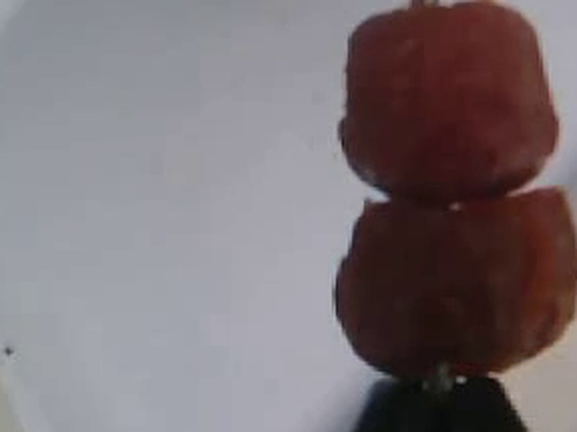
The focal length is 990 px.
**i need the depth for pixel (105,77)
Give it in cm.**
27.8 cm

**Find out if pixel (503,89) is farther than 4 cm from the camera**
yes

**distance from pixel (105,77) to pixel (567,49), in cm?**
13.0 cm

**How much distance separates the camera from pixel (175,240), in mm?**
259 mm

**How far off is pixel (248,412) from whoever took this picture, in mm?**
243 mm

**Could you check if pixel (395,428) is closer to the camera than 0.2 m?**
yes

